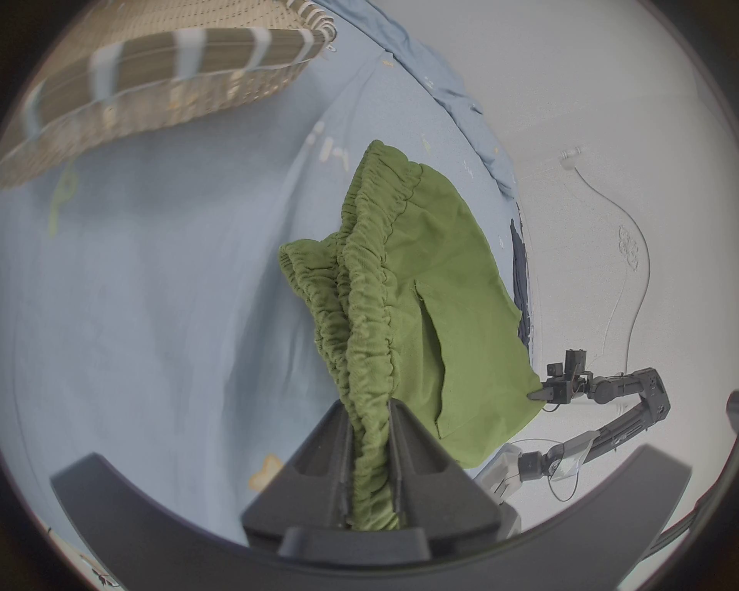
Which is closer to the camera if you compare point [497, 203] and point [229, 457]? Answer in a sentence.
The closer one is point [229, 457].
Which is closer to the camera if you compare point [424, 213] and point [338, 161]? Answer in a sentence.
The closer one is point [424, 213].
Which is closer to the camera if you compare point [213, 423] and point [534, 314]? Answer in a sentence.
The closer one is point [213, 423].
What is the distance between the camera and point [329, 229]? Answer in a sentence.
That's 13.7 cm.
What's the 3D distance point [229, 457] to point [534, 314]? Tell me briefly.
Just about 114.3 cm.
